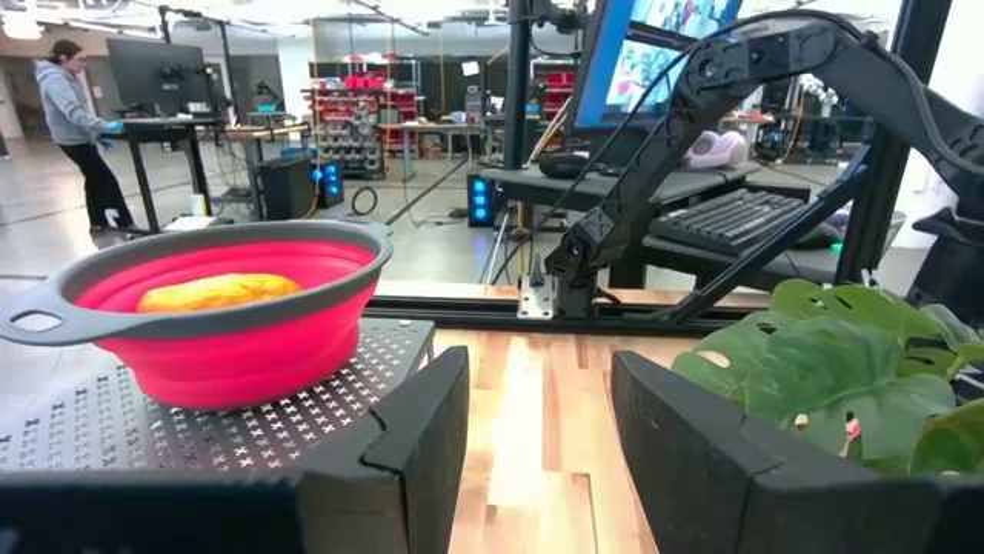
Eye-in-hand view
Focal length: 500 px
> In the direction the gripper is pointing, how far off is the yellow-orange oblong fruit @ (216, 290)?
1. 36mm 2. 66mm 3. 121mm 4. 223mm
4. 223mm
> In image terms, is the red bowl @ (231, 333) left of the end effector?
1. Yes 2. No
1. Yes
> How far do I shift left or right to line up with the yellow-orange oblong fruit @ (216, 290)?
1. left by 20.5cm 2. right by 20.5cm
1. left by 20.5cm
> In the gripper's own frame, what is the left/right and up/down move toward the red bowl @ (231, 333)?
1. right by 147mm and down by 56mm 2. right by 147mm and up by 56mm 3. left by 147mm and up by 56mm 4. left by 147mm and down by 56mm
4. left by 147mm and down by 56mm
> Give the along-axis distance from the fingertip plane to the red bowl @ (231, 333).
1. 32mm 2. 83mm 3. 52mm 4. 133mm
4. 133mm
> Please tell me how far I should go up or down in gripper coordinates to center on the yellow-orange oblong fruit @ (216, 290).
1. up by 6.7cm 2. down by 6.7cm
2. down by 6.7cm
